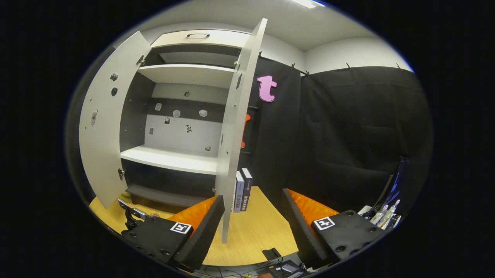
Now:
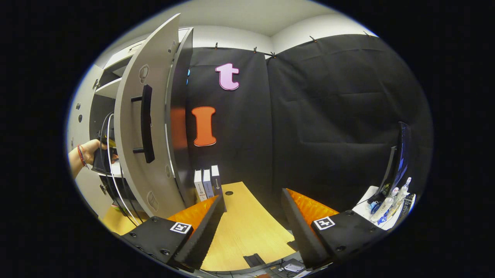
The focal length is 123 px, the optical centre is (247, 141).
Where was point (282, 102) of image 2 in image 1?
[308, 121]
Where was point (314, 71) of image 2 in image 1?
[342, 100]
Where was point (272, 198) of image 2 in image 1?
[277, 205]
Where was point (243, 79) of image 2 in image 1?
[279, 94]
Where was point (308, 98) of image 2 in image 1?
[332, 123]
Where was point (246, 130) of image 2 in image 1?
[272, 141]
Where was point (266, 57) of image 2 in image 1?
[301, 75]
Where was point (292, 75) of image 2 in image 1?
[321, 99]
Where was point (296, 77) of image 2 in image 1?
[325, 101]
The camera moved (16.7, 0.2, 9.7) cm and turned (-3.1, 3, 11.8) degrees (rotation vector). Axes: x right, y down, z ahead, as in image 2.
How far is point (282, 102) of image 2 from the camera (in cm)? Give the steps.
In image 1: (308, 121)
Lens distortion: too large to triangulate
Depth by eye ≈ 101.6 cm
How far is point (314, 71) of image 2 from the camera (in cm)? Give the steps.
In image 1: (342, 100)
Lens distortion: too large to triangulate
Depth by eye ≈ 70.1 cm
